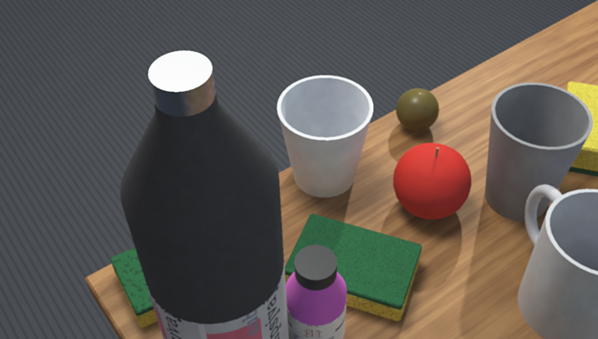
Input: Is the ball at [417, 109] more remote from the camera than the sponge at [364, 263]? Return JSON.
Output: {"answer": true}
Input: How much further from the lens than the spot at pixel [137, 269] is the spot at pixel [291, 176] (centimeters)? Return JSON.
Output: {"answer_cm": 10.4}
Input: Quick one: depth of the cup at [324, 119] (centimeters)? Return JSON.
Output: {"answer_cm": 70.4}
